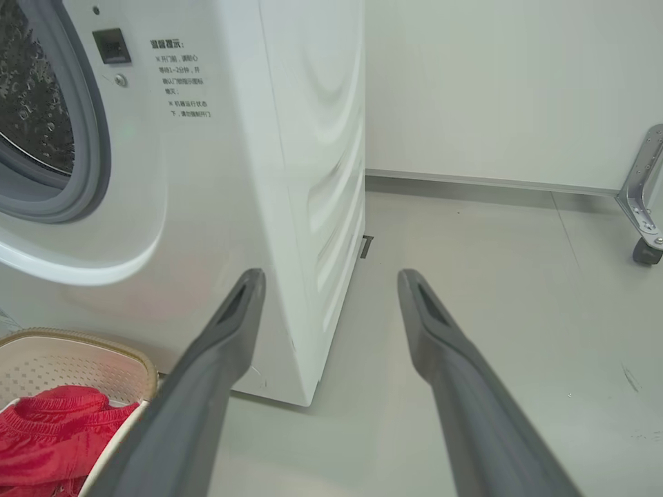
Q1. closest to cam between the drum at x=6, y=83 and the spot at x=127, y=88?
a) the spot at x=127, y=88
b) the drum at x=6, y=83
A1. a

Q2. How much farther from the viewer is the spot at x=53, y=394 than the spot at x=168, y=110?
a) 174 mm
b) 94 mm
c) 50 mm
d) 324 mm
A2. a

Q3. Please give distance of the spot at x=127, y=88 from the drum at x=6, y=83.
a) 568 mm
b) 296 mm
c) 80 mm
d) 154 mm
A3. b

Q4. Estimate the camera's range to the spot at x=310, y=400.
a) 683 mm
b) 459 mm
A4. b

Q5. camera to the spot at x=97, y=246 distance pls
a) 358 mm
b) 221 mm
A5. a

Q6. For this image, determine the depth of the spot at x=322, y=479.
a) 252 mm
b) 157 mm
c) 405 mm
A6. c

